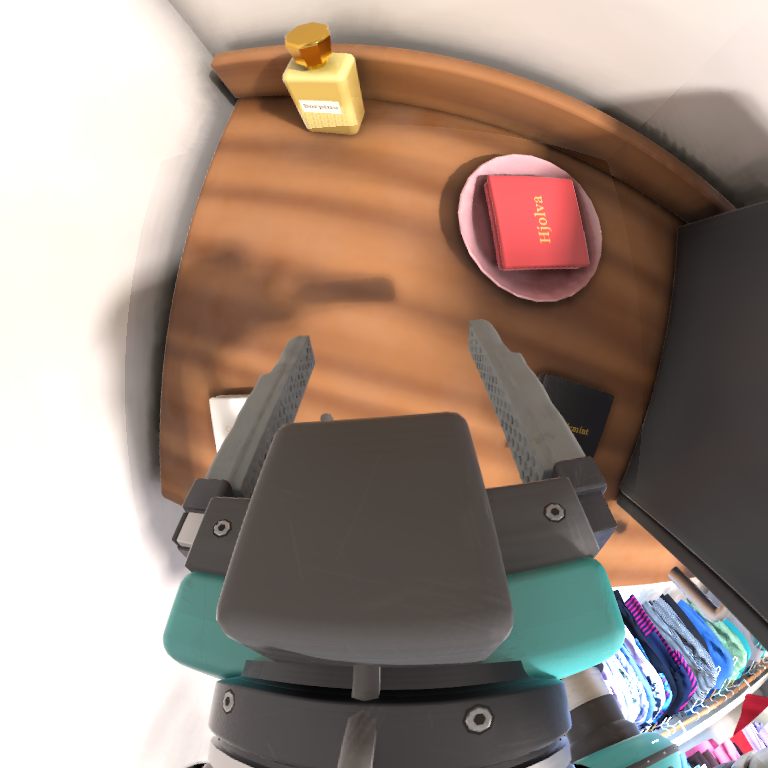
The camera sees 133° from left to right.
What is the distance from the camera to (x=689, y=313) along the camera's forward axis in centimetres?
19.5

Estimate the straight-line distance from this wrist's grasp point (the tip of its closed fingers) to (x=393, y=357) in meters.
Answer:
0.080

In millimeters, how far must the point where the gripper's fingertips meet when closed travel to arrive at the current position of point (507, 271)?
126

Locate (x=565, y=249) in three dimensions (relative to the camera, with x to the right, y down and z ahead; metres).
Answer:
(0.129, -0.096, 0.197)

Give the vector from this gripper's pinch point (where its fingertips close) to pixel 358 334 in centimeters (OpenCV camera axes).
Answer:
(-2.2, -1.5, 7.8)

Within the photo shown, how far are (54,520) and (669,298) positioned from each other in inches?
22.42

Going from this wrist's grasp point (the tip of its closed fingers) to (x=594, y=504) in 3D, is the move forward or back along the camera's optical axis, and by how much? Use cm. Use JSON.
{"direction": "back", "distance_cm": 10.3}

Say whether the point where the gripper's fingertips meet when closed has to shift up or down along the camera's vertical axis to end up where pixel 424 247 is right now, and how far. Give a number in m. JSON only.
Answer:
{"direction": "up", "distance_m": 0.081}

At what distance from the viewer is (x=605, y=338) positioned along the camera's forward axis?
23.5 centimetres

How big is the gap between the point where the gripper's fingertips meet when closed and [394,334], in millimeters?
78

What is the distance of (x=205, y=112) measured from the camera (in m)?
0.206

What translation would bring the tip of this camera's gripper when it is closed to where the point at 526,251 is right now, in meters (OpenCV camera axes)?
(0.095, -0.069, 0.033)

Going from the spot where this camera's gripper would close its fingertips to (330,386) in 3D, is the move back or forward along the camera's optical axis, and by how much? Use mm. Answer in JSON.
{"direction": "forward", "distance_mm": 85}

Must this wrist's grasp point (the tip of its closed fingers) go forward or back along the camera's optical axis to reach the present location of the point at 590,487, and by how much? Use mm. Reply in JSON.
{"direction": "back", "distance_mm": 100}

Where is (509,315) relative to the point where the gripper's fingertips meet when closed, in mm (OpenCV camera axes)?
(93, -31, 70)

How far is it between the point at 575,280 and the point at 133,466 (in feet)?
1.426

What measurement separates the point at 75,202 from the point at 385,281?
0.239m

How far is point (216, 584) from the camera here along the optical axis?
0.155 ft

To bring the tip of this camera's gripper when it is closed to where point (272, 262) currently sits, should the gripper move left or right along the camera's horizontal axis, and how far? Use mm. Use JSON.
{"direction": "left", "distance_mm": 91}

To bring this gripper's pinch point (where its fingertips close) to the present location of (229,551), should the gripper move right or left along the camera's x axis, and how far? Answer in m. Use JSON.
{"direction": "left", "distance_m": 0.033}
